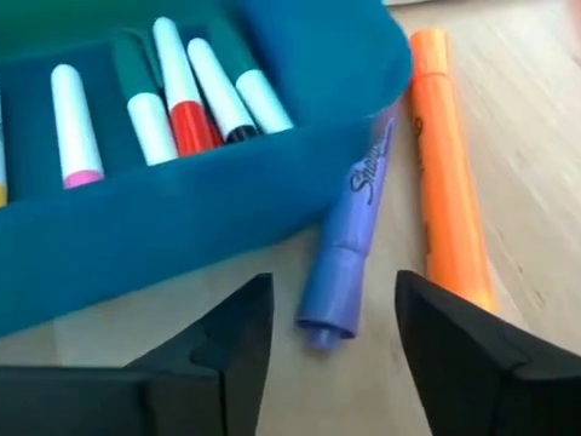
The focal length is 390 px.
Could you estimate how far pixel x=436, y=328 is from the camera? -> 81 mm
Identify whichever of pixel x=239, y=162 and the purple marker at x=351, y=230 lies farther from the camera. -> The purple marker at x=351, y=230
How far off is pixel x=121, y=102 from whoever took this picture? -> 153 mm
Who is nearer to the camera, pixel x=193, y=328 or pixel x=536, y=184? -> Pixel x=193, y=328
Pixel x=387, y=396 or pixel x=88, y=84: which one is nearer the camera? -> Pixel x=387, y=396
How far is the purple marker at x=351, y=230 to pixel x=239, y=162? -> 54 mm
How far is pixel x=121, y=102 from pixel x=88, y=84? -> 17 mm
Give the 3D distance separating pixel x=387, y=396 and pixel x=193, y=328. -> 73 mm
